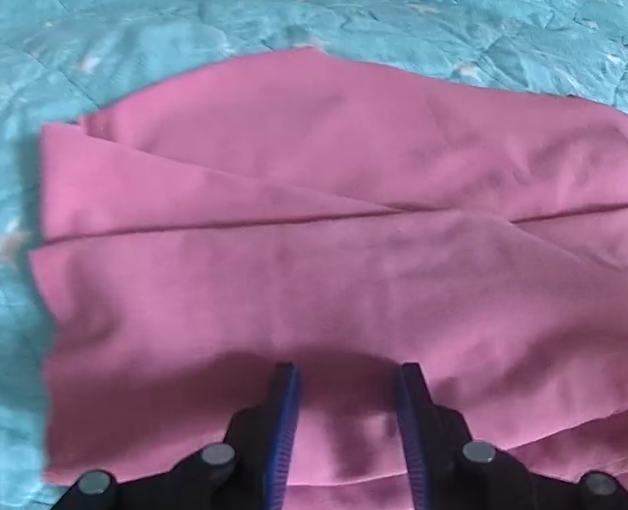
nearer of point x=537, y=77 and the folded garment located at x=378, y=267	The folded garment located at x=378, y=267
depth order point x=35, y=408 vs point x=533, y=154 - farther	Point x=533, y=154
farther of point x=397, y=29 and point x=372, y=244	Point x=397, y=29
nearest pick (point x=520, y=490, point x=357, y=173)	Point x=520, y=490
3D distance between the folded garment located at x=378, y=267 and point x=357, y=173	1.7 inches
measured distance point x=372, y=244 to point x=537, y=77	7.5 inches
